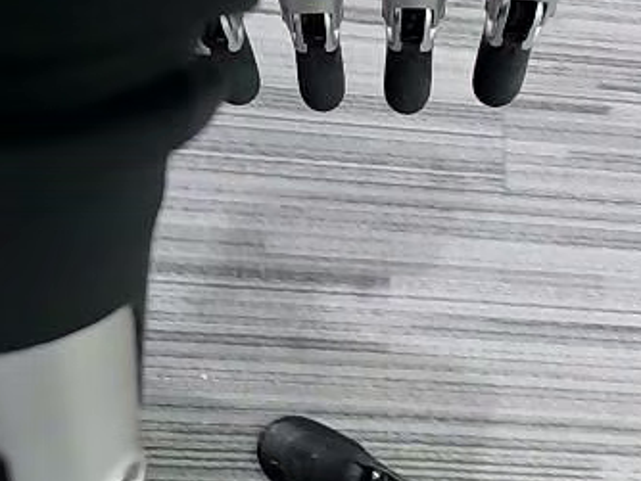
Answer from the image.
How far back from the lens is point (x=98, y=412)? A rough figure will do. 0.08 meters.
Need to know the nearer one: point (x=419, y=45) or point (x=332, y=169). Point (x=419, y=45).
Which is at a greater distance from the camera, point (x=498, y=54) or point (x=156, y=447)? Point (x=156, y=447).
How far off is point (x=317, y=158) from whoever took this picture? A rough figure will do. 0.66 meters.
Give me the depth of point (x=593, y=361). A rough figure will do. 0.60 meters.
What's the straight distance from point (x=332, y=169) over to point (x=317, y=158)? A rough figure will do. 0.02 meters.
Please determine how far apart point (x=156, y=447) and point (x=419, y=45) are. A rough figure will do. 0.50 meters.
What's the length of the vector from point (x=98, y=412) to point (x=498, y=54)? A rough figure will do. 0.13 meters.
